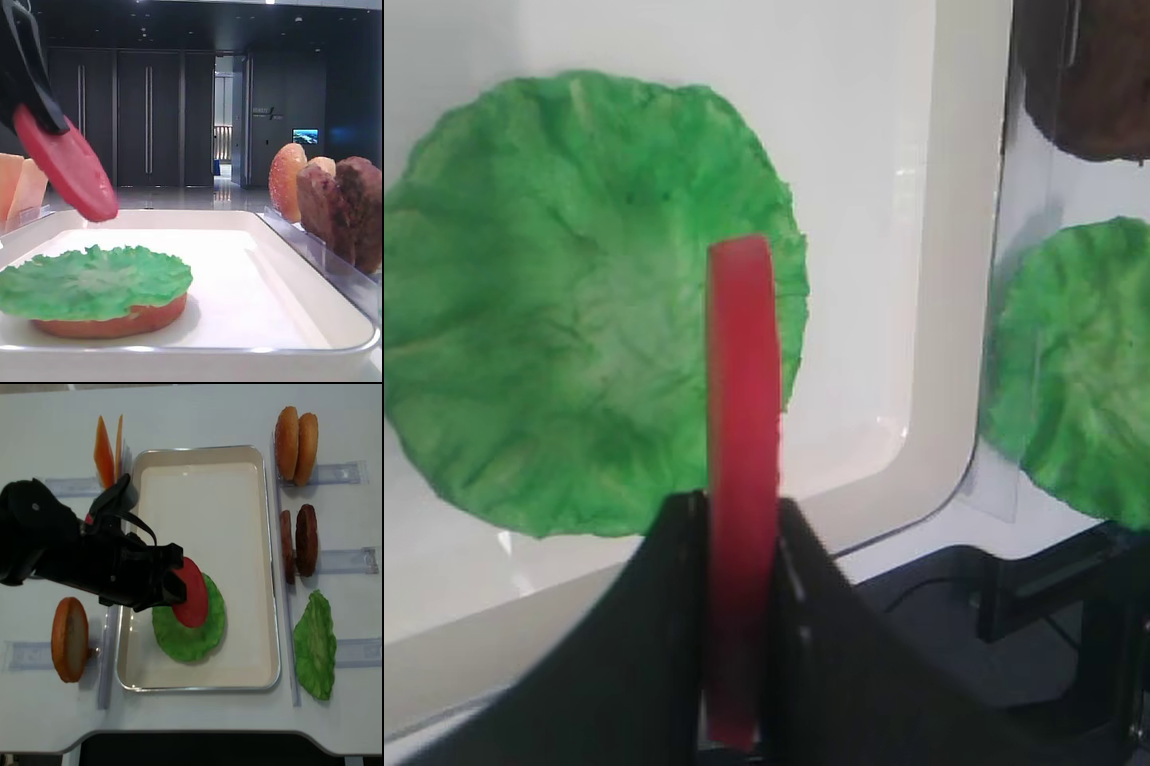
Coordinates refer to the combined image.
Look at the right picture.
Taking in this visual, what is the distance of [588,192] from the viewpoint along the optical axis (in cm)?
18.5

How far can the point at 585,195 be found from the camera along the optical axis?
18.5 cm

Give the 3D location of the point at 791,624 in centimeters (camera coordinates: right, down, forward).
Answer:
(0.3, 2.5, 8.3)

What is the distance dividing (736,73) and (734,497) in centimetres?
16.0

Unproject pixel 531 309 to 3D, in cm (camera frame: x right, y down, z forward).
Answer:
(-5.7, -1.8, 18.5)

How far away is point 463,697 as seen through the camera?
0.203 meters

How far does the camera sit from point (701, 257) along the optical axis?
0.686 feet

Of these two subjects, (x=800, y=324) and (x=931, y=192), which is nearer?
(x=800, y=324)

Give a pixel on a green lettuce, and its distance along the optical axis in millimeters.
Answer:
[565, 352], 193 millimeters

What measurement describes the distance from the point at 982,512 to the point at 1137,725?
0.670ft

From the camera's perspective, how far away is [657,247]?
0.201 metres

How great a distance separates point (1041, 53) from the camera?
0.264 metres

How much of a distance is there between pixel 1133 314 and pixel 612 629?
263 millimetres

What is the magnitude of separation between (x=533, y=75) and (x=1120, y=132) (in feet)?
0.574

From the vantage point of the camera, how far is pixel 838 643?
79 millimetres

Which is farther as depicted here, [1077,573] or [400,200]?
[1077,573]

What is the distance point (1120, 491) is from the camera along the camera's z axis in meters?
0.315

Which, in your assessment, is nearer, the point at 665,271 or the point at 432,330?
the point at 432,330

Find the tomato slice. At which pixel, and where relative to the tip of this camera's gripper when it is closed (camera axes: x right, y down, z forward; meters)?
(742, 415), offset (0.002, -0.018, -0.025)
